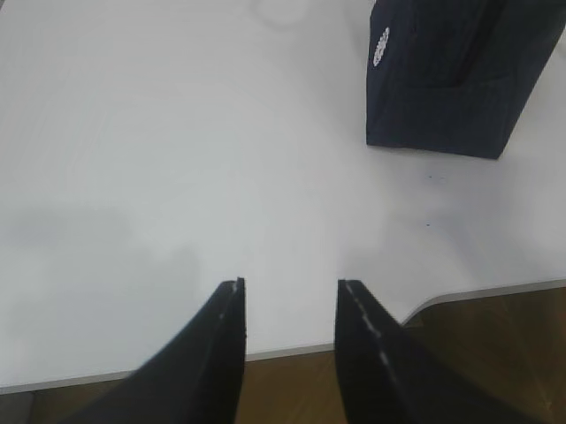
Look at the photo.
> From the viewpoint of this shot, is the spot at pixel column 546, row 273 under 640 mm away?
yes
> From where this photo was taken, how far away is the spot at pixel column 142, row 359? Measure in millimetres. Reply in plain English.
Roughly 325 mm.
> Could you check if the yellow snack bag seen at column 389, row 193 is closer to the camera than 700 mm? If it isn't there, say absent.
absent
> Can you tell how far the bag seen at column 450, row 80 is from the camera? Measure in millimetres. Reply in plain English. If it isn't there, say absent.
I'd estimate 336 mm.
